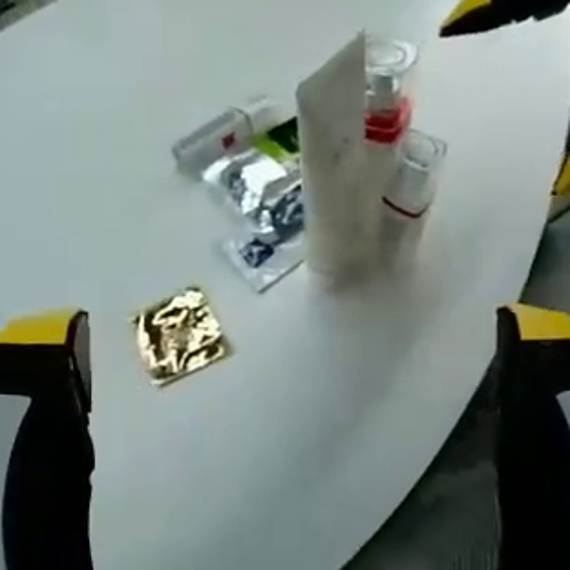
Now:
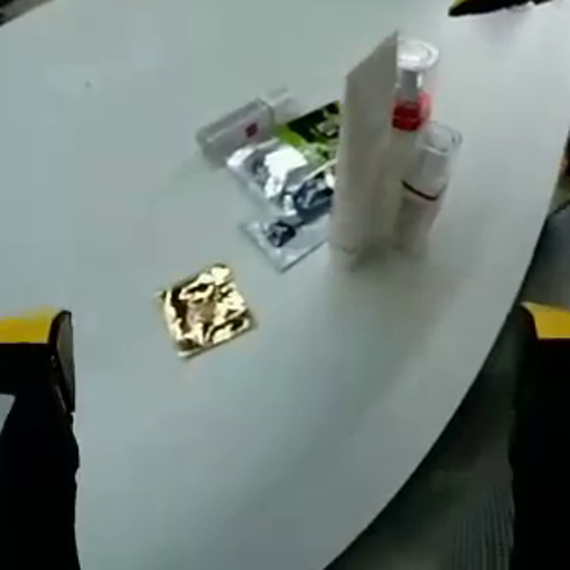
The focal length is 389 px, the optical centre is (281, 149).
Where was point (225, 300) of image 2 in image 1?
[200, 325]
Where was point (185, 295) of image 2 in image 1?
[158, 320]
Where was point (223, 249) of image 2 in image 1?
[198, 270]
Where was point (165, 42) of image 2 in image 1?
[144, 51]
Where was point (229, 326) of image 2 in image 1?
[203, 352]
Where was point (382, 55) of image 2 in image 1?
[348, 59]
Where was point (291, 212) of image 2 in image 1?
[268, 229]
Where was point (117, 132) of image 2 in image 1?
[94, 147]
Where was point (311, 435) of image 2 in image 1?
[290, 466]
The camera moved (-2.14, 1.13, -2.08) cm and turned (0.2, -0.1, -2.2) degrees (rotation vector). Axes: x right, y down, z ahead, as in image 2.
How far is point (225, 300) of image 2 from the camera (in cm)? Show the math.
Match in image 1: (200, 325)
Lens distortion: too large to triangulate
Depth ≈ 28.0 cm
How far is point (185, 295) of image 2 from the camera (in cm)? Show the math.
Match in image 1: (158, 320)
Lens distortion: too large to triangulate
Depth ≈ 28.5 cm
